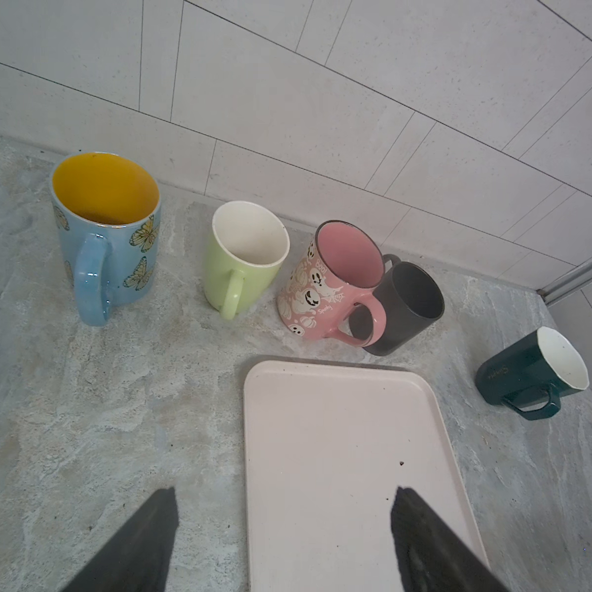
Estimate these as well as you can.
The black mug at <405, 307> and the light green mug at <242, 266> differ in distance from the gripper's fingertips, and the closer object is the light green mug.
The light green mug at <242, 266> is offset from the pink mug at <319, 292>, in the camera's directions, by 77 millimeters to the left, 21 millimeters up and 43 millimeters back.
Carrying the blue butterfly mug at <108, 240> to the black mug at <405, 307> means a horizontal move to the right in the frame.
